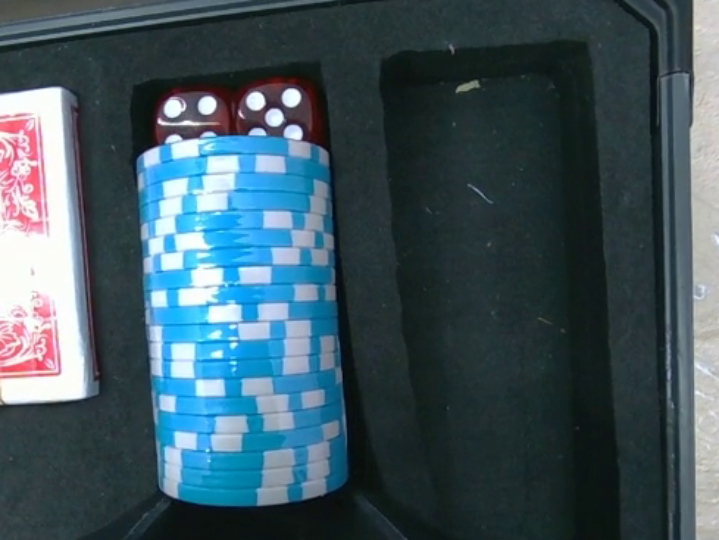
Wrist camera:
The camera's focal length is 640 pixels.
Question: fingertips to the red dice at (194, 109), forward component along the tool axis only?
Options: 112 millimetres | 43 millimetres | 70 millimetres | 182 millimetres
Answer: 43 millimetres

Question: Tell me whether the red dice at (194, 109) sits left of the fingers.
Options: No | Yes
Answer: Yes

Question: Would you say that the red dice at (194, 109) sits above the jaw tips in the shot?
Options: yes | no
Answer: yes

